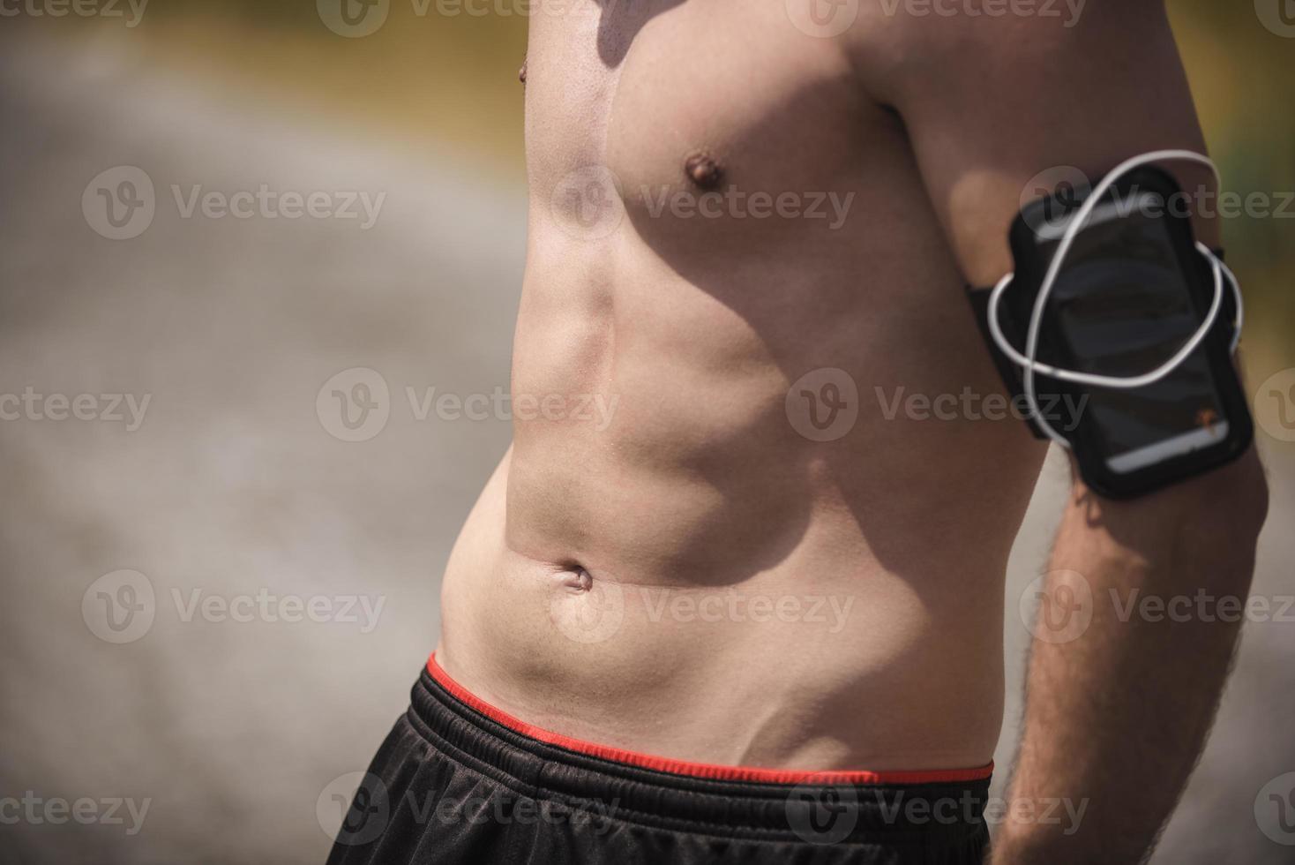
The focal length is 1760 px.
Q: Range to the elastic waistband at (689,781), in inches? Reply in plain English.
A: Looking through the camera, the elastic waistband at (689,781) is about 36.1 in away.
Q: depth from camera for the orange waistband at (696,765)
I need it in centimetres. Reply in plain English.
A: The orange waistband at (696,765) has a depth from the camera of 91.9 cm.
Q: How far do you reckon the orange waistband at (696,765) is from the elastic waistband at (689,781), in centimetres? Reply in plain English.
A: Taking depth into account, the orange waistband at (696,765) and the elastic waistband at (689,781) are 0.9 cm apart.
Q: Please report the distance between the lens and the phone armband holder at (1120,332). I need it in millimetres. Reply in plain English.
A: The range from the camera to the phone armband holder at (1120,332) is 800 mm.
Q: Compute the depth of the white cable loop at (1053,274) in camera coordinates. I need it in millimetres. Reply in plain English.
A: The camera sees the white cable loop at (1053,274) at a depth of 794 mm.
